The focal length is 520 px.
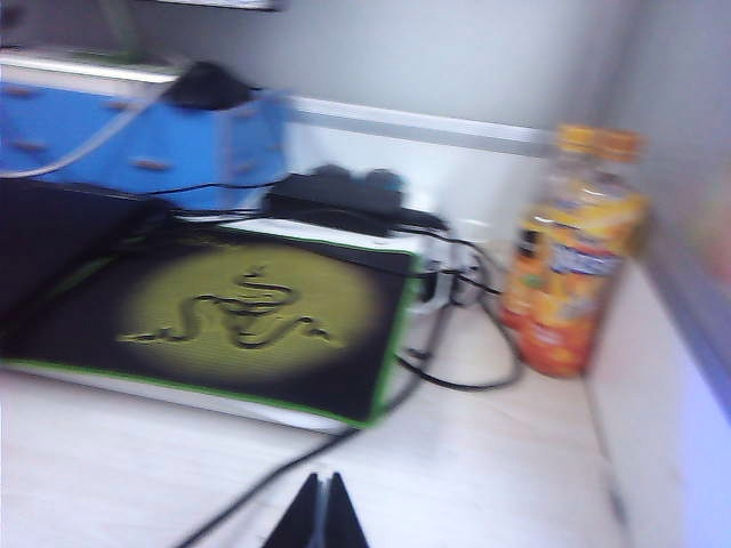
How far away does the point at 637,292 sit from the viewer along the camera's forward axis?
40.4cm

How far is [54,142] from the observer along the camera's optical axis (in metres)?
0.583

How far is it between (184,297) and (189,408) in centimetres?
9.0

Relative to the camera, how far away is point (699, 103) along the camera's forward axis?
1.216 ft

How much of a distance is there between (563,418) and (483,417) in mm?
69

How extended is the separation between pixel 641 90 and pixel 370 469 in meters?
0.428

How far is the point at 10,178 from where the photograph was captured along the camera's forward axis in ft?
1.835

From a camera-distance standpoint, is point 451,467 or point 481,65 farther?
point 481,65

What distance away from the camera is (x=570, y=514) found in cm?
35.3

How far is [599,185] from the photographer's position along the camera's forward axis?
42.0 cm

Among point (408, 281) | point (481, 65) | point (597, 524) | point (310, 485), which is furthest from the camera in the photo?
point (481, 65)

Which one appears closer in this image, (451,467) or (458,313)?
(451,467)

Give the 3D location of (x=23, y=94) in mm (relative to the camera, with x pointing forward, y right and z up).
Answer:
(565, -379, 194)

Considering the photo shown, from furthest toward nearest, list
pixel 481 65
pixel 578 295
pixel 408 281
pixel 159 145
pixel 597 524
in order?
1. pixel 481 65
2. pixel 159 145
3. pixel 408 281
4. pixel 578 295
5. pixel 597 524

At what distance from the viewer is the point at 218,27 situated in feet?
2.312

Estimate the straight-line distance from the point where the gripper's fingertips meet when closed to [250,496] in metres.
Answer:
0.280

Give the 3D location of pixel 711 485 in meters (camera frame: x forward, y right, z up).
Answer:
(0.265, 0.173, -0.109)

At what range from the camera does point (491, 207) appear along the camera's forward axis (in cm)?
72.7

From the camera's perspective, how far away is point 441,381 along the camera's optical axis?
45.9 centimetres

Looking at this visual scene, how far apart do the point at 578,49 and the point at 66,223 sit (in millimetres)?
608

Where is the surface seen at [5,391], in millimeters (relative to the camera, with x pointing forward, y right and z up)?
(407, -287, -93)

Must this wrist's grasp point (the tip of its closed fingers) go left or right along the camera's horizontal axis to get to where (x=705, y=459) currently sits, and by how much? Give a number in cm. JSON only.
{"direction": "right", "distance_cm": 18.5}

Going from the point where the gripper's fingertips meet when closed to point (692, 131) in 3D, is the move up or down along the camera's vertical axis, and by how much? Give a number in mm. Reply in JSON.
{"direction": "up", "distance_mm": 138}

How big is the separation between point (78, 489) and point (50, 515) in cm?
2.2

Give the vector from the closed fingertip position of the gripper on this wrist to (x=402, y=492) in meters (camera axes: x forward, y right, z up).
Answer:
(0.261, 0.030, -0.114)

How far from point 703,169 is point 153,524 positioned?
0.422 metres
